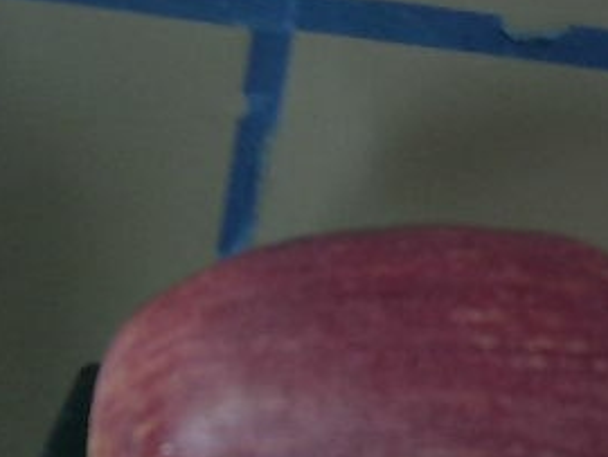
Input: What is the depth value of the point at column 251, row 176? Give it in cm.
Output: ~25.4 cm
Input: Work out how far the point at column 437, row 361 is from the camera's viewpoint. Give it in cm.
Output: ~10.9 cm
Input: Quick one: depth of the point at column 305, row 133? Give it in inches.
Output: ~9.9 in
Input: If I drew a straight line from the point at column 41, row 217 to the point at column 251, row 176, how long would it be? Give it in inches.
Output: ~2.0 in
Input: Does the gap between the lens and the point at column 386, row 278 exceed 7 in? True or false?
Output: false
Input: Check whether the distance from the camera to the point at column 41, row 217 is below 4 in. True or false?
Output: false
